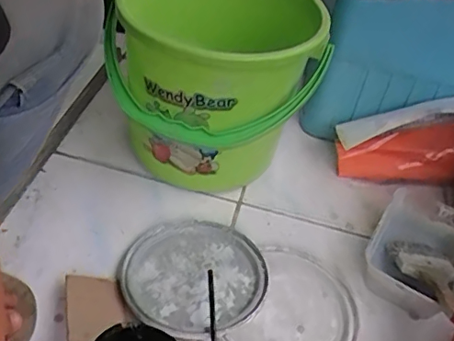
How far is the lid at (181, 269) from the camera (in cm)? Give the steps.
Endpoints: (118, 280), (268, 280)
True span ≈ 18.2 cm
Span in pixels = 268 - 118 = 150 px
Focal length ≈ 530 px
Depth = focal length * true span / span in pixels = 530 * 18.2 / 150 = 64.3 cm
